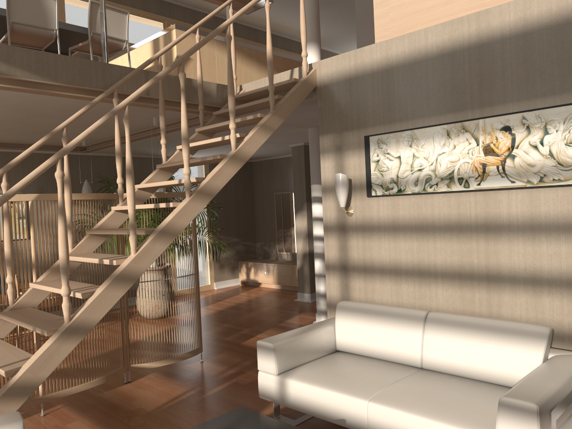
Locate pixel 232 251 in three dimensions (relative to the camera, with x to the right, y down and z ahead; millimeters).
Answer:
(-1026, 707, 9426)

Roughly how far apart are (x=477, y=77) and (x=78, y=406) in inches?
149

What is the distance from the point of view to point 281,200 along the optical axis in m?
9.31

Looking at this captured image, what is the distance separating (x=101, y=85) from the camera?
401cm

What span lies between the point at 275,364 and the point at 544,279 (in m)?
1.78

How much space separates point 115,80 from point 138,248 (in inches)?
68.4

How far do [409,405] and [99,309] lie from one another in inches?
70.8

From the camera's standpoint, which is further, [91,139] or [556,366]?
[91,139]

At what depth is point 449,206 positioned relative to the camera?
138 inches

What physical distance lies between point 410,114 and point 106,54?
97.8 inches

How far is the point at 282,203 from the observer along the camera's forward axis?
30.5 ft

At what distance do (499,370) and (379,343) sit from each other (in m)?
0.81

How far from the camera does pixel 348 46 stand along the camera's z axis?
11471mm

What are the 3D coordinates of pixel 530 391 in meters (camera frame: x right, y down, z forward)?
(1.11, 0.80, 2.24)

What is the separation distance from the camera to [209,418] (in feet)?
11.4

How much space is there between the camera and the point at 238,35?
9.66 metres

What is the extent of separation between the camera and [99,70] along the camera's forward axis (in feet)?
13.1

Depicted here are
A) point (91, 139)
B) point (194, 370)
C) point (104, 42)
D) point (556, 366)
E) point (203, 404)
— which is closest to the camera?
point (556, 366)

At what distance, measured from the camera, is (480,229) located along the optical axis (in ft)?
11.0

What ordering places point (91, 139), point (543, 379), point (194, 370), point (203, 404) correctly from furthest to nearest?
1. point (91, 139)
2. point (194, 370)
3. point (203, 404)
4. point (543, 379)

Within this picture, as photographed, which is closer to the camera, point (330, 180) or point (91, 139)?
point (330, 180)

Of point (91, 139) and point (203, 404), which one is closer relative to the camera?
point (203, 404)

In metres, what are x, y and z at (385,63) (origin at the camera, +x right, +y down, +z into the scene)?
(0.77, -1.16, 3.81)
